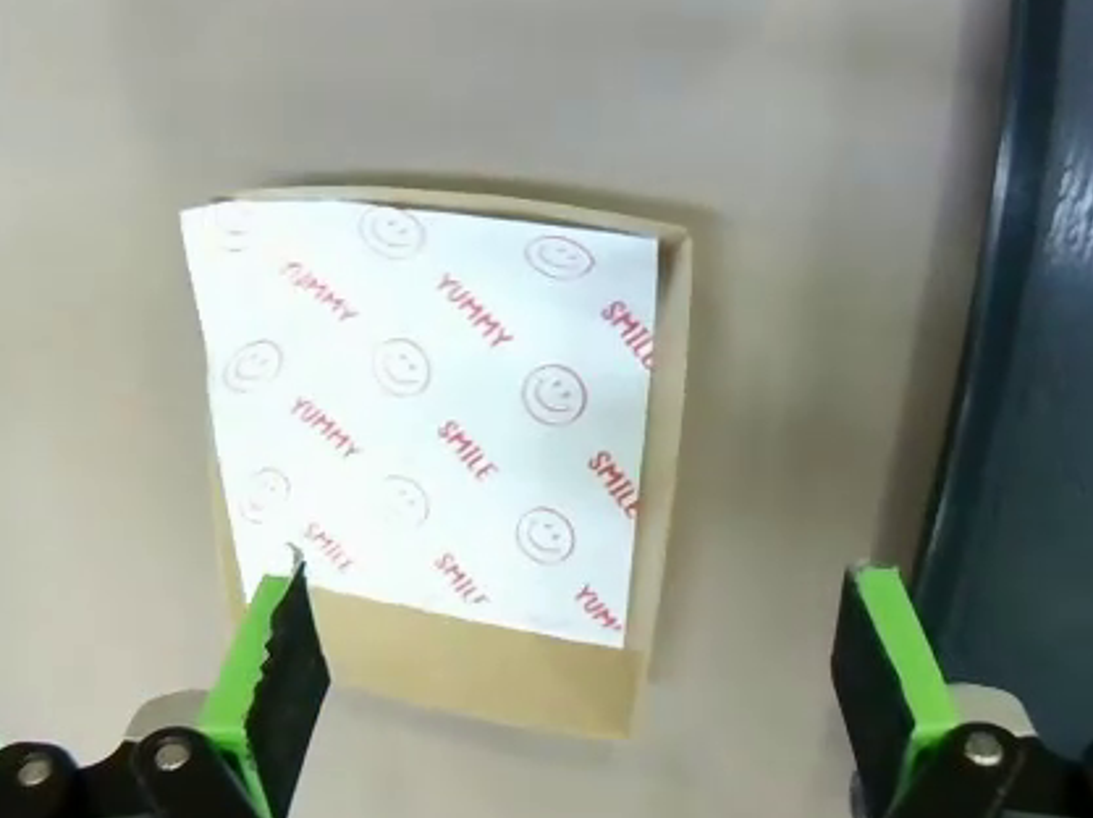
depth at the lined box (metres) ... 0.260
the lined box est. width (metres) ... 0.134
